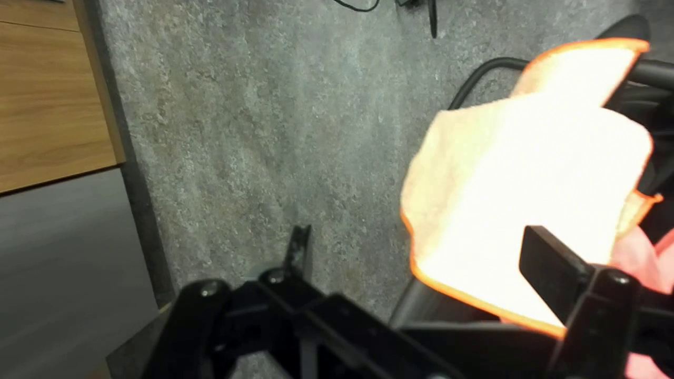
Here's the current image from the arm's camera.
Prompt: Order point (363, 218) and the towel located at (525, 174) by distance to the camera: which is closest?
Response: Going with the towel located at (525, 174).

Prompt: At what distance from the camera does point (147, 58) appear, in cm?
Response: 141.0 centimetres from the camera.

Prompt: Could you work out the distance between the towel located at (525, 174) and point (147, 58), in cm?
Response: roughly 150.0 centimetres

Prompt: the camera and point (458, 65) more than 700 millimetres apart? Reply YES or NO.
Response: YES.

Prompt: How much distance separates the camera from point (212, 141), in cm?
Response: About 141.5 centimetres.

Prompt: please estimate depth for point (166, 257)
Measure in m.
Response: 1.636 metres.

